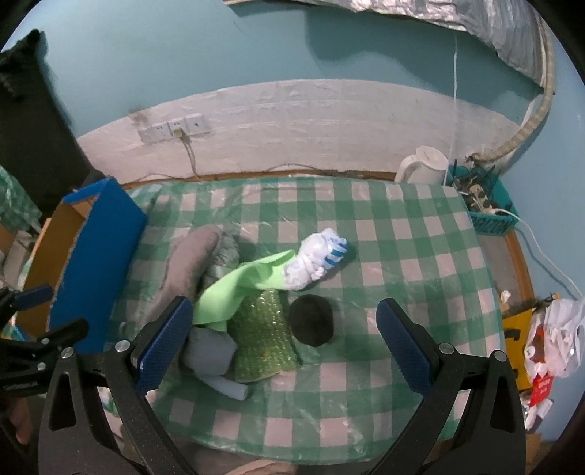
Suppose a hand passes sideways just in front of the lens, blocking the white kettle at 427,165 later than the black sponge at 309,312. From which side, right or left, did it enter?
left
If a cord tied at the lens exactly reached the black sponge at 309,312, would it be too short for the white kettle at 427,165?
yes
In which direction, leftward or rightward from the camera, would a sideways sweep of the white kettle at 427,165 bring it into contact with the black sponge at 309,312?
leftward
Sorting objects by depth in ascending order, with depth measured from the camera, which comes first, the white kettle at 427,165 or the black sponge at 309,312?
the black sponge
